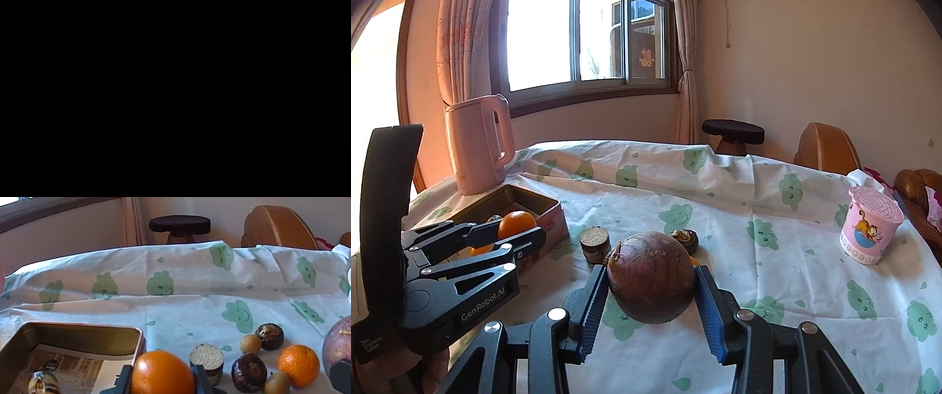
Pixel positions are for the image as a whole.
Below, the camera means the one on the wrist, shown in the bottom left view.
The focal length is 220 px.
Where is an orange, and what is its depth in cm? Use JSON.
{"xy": [163, 385], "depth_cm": 9.7}
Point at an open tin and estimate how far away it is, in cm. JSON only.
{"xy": [83, 326], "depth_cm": 21.8}
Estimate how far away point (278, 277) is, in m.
0.35
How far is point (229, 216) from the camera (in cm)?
217.2
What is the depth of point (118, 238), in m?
2.16
